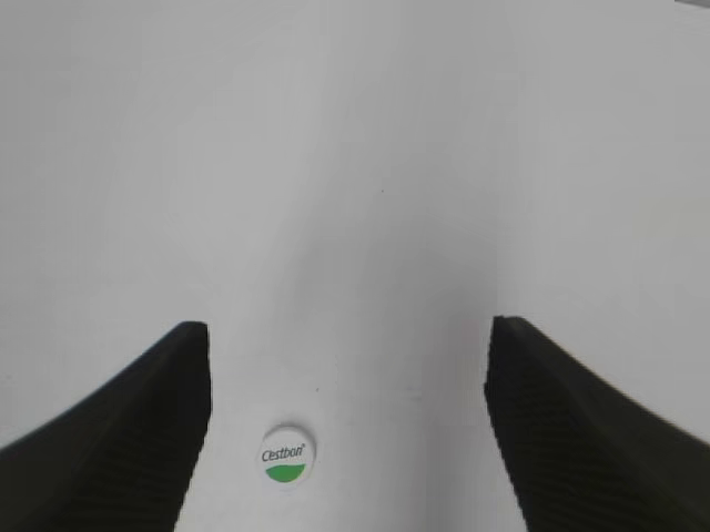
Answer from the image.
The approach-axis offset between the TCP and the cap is 13 centimetres.
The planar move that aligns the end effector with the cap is 3 centimetres to the left and 15 centimetres down.
